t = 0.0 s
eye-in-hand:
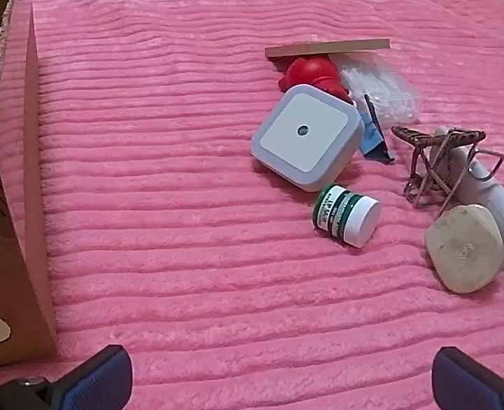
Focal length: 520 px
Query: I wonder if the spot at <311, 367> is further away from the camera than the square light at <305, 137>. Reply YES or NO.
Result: NO
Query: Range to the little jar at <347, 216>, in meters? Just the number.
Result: 0.303
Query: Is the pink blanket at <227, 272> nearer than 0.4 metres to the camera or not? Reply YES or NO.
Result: YES
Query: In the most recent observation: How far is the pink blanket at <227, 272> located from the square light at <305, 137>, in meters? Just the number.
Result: 0.111
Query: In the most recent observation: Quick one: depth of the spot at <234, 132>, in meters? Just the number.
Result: 0.395
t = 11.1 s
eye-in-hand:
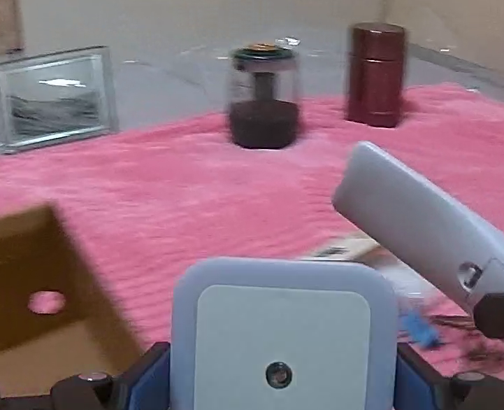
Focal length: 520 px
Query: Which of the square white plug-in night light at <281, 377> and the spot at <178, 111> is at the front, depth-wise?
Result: square white plug-in night light at <281, 377>
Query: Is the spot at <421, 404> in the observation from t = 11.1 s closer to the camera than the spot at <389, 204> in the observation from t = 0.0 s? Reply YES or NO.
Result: YES
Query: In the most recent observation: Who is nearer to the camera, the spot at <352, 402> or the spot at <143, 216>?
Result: spot at <352, 402>
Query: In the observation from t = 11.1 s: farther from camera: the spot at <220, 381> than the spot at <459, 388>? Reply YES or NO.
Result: YES
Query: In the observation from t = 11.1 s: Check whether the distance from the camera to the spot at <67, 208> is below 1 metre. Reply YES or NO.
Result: YES
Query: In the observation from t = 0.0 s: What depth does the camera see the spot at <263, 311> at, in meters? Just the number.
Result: 0.272
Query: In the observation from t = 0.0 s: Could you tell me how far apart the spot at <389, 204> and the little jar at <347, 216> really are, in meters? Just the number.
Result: 0.061
